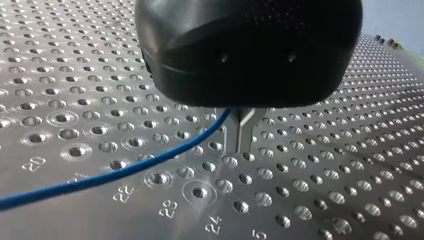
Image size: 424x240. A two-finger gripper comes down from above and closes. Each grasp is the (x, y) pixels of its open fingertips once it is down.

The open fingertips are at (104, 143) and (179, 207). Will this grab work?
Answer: No

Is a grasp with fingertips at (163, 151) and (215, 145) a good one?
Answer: No

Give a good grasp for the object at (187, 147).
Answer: [[156, 125], [225, 177]]

